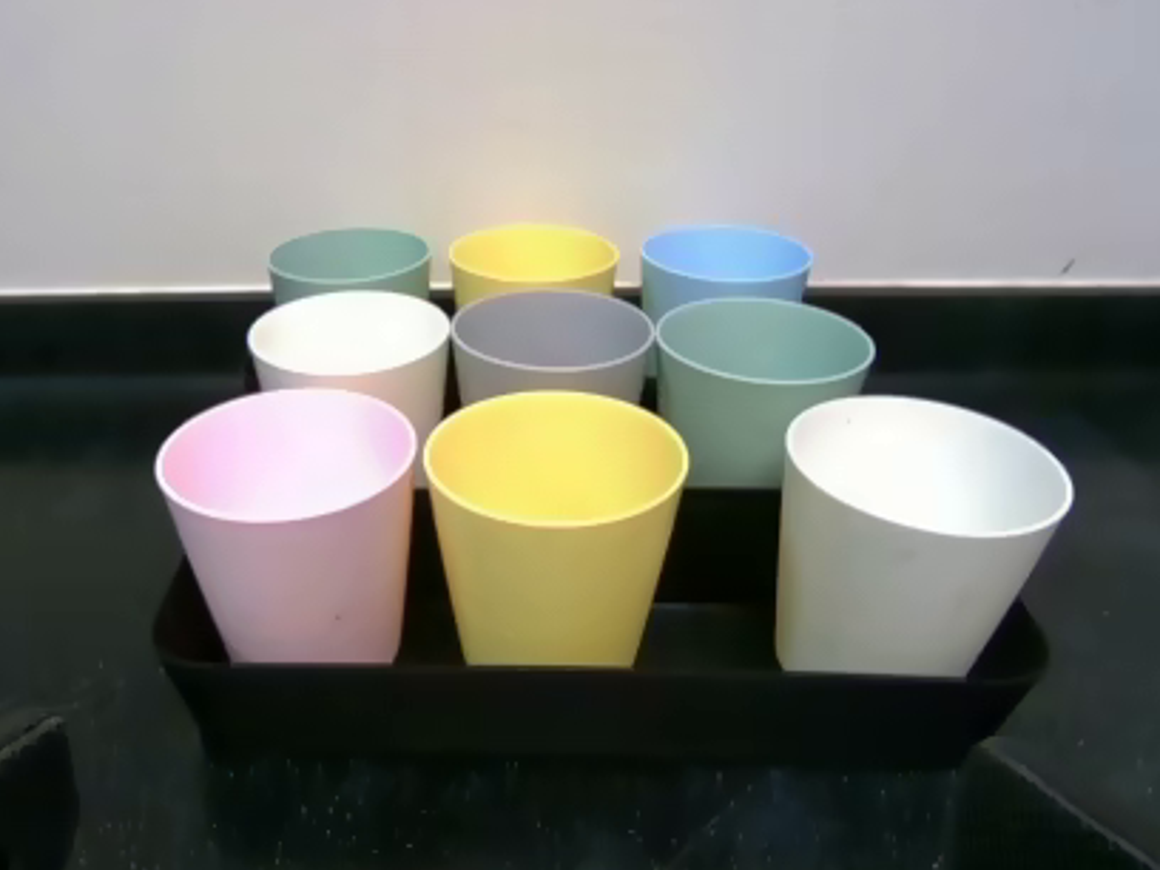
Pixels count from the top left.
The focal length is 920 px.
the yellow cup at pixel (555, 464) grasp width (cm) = 6.3
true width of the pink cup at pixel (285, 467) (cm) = 6.5
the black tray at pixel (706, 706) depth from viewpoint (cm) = 26.5
